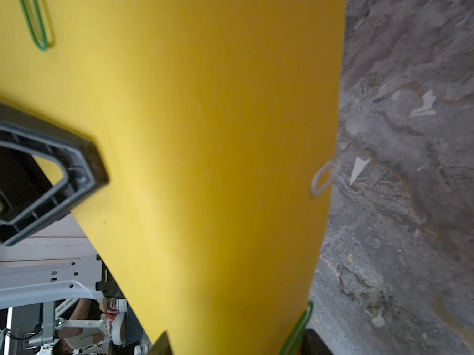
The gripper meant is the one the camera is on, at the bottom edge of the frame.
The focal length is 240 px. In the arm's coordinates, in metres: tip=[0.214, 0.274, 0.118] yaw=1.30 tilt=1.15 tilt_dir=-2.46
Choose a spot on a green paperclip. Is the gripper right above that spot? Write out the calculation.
Green paperclip: pixel (296, 336)
Spot straight below the gripper: (241, 344)
Offset right in the image ≈ 0.019 m
Offset up in the image ≈ 0.007 m
Image right, in the arm's axes = (cos(yaw), sin(yaw)) = (cos(1.30), sin(1.30)) = (0.267, 0.964)
Image up, in the arm's axes = (-sin(yaw), cos(yaw)) = (-0.964, 0.267)
Move = offset right · image right + offset up · image up = 0.019 · (0.267, 0.964) + 0.007 · (-0.964, 0.267) = (-0.002, 0.020) m
New position = tip + move = (0.214, 0.274) + (-0.002, 0.020) = (0.212, 0.294) m
Length of the move = √((-0.002)² + 0.020²) = 0.02010 m
Lined up (within 0.02 m)? 0.02010 ≥ 0.02, so no
